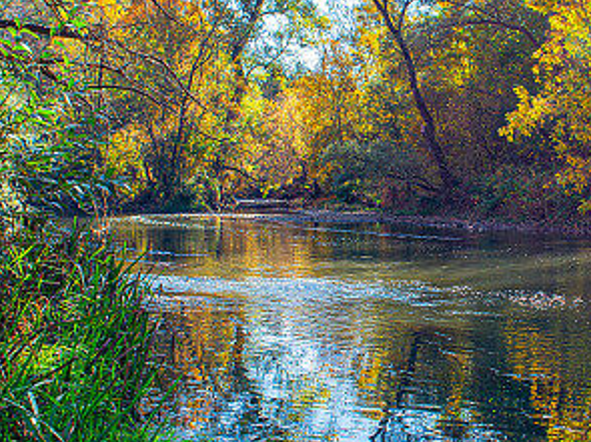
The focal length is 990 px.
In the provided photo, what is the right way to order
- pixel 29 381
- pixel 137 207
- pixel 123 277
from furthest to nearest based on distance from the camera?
pixel 137 207
pixel 123 277
pixel 29 381

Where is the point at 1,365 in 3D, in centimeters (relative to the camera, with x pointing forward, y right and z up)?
(625, -169, -85)

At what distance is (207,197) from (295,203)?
516 centimetres

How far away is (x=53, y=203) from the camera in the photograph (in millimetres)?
8155

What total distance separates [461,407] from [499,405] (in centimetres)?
35

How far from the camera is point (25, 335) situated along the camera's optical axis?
23.3 ft

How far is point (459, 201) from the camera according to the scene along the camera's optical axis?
39672 mm

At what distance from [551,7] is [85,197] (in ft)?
97.9

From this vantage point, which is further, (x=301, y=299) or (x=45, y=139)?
(x=301, y=299)

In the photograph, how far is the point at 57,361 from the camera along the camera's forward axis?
22.6 feet

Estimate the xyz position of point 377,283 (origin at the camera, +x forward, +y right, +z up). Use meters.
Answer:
(17.87, 1.50, -1.12)

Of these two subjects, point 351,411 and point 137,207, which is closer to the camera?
point 351,411

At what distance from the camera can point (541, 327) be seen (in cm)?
1275

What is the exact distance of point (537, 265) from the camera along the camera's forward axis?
836 inches

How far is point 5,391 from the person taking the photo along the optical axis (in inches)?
236

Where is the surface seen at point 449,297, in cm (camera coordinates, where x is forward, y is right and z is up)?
(1583, 249, -124)

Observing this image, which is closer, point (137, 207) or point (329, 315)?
point (329, 315)

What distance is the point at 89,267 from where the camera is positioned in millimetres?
8517

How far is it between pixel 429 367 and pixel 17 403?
17.9ft

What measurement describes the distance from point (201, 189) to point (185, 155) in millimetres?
3658

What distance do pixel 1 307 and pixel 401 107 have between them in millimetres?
35471

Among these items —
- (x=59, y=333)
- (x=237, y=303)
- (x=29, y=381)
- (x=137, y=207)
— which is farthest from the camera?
(x=137, y=207)

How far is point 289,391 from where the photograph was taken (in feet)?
30.8
